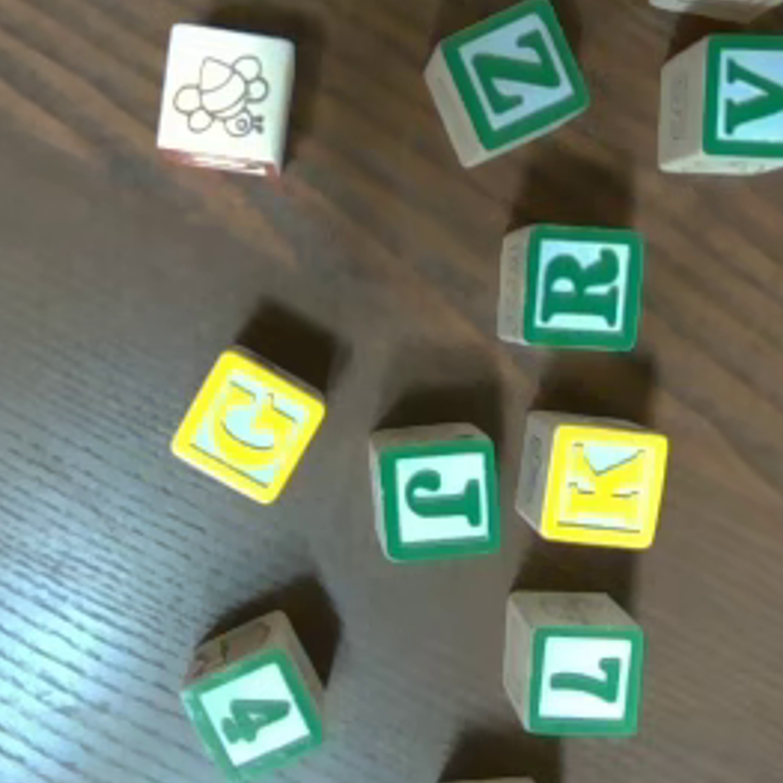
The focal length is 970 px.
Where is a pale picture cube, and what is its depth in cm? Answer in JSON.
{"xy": [224, 69], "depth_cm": 23.6}
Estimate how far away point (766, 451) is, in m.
0.280
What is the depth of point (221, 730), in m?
0.254
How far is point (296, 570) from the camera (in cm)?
28.0
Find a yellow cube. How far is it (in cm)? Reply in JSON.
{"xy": [251, 424], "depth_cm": 24.6}
